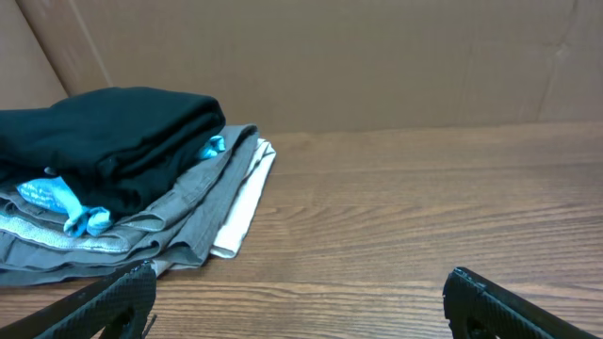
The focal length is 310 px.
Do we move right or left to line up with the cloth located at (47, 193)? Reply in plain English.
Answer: In this image, the cloth located at (47, 193) sits on the gripper's left.
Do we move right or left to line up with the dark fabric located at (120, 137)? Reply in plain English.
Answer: In this image, the dark fabric located at (120, 137) sits on the gripper's left.
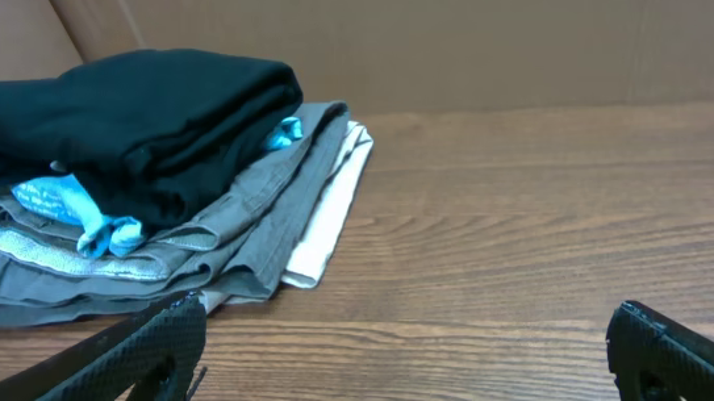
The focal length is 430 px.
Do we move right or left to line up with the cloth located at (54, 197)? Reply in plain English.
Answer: In this image, the cloth located at (54, 197) sits on the gripper's left.
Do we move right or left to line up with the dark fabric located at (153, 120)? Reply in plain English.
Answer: In this image, the dark fabric located at (153, 120) sits on the gripper's left.
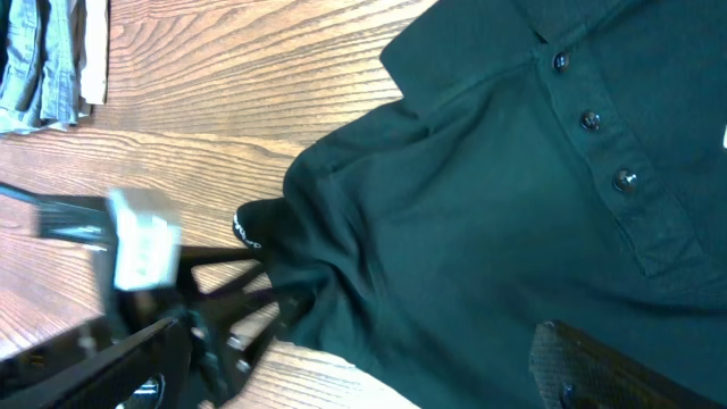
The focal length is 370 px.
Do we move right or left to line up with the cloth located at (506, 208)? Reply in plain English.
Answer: In this image, the cloth located at (506, 208) sits on the gripper's right.
